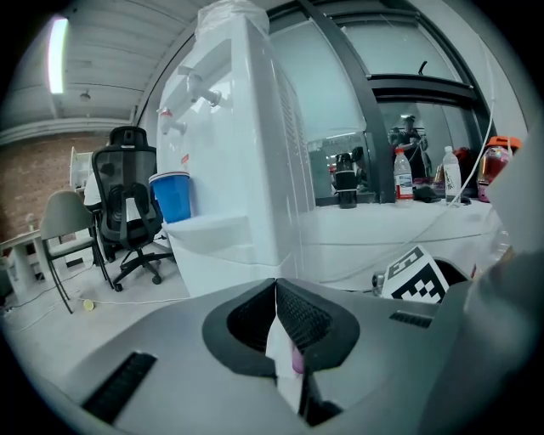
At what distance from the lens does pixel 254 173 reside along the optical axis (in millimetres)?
120

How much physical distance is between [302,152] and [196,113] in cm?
23.3

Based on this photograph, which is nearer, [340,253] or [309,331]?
[309,331]

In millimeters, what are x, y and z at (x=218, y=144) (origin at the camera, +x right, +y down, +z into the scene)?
(-84, -112, 171)

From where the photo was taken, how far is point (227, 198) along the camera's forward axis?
18.2cm

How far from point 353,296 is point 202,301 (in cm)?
9.6

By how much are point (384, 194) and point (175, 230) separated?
2.448ft

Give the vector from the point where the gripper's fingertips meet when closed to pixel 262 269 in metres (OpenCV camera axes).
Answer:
(-0.022, 0.007, 0.031)

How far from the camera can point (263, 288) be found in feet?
0.293

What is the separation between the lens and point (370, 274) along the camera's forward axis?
0.356 metres

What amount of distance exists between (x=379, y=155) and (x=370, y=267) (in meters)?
0.504

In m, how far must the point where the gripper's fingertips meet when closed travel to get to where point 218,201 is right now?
0.147

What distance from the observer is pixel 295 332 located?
0.076m

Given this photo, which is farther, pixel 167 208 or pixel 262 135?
pixel 167 208

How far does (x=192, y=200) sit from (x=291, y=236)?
197 millimetres

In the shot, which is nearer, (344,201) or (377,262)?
(377,262)

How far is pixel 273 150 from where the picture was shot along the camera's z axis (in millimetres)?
137

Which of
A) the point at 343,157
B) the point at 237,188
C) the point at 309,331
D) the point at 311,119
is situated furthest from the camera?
the point at 311,119

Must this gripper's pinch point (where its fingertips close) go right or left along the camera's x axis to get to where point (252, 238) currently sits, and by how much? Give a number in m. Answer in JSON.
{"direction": "left", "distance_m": 0.031}

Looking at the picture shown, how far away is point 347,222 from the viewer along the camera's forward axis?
15.86 inches

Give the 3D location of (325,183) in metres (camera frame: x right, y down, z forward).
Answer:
(0.358, -0.236, 0.832)

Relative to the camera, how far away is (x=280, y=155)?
0.156 m

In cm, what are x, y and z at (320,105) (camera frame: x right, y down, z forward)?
(28.3, -67.5, 60.3)

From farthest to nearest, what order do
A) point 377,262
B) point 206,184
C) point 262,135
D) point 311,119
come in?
point 311,119, point 377,262, point 206,184, point 262,135

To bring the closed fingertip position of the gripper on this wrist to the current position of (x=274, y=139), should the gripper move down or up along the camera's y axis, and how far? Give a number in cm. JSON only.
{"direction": "up", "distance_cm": 14.8}

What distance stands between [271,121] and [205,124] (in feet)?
0.428

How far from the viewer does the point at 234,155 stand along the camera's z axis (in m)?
0.163
